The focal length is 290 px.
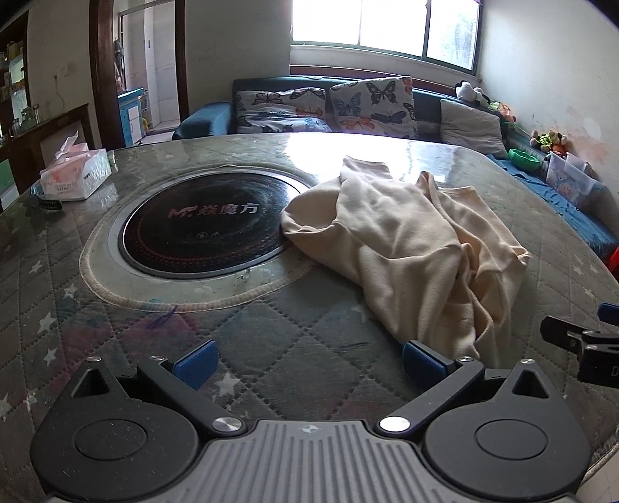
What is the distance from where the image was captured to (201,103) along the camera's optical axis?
1.743m

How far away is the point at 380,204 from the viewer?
0.942 feet

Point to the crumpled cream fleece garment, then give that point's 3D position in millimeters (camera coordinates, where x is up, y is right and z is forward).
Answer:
(410, 236), at (32, 84, 232)

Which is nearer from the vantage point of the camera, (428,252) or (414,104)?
(428,252)

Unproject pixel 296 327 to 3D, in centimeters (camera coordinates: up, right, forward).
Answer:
(-3.8, -1.0, 20.2)

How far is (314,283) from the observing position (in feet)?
0.777

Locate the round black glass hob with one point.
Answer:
(205, 228)

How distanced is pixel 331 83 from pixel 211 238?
192.1 centimetres

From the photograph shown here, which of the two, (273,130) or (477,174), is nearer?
(477,174)

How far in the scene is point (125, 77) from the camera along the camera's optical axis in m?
2.568

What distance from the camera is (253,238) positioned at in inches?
11.14

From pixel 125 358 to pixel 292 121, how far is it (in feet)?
5.626

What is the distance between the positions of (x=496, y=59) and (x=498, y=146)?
127.7cm

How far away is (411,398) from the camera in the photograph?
16.2 cm

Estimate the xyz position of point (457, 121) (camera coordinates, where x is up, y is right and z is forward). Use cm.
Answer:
(117.4, 112.2, 177.3)

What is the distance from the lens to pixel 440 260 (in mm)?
192

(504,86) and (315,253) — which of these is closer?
(315,253)

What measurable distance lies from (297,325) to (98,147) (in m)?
2.647

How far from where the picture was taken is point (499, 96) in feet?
6.544
